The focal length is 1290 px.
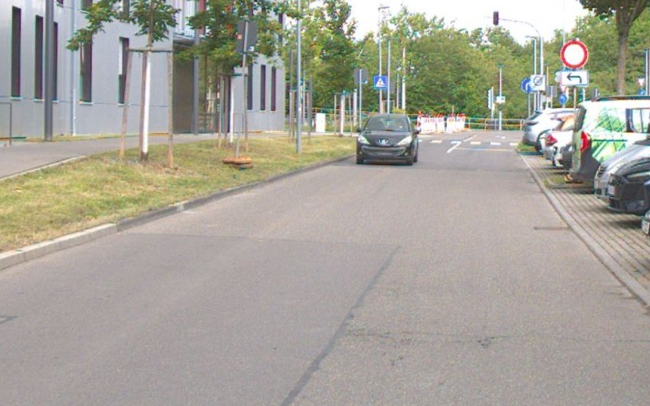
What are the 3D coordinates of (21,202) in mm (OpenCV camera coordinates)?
(-3633, -19, 15921)

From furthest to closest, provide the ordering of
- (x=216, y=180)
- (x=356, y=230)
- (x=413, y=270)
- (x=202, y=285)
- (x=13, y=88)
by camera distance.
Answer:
(x=13, y=88)
(x=216, y=180)
(x=356, y=230)
(x=413, y=270)
(x=202, y=285)

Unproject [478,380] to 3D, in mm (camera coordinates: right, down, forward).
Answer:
(914, 1001, 7667)

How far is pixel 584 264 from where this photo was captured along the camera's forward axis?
13788mm

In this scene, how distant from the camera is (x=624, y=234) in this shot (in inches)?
662

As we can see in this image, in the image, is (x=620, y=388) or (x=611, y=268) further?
(x=611, y=268)

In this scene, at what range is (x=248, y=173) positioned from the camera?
26.7m

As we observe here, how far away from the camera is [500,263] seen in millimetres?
13767

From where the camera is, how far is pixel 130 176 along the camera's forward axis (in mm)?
21109

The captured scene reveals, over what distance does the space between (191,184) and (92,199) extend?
4.46m

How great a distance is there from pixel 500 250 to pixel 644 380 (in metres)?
7.11

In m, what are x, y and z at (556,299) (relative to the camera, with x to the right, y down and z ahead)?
(2.01, 0.80, 11.13)

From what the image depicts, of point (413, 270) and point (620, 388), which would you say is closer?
point (620, 388)

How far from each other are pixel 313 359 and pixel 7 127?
2623cm

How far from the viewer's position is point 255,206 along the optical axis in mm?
20778

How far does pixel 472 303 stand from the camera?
10862 millimetres

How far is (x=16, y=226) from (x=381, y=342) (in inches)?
256

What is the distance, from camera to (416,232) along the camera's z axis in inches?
672

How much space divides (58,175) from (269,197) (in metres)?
4.43

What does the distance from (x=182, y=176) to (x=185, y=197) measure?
306 centimetres

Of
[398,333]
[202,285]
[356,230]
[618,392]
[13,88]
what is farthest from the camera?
[13,88]

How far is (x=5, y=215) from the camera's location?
14.7 metres

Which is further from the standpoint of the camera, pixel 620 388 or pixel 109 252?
pixel 109 252
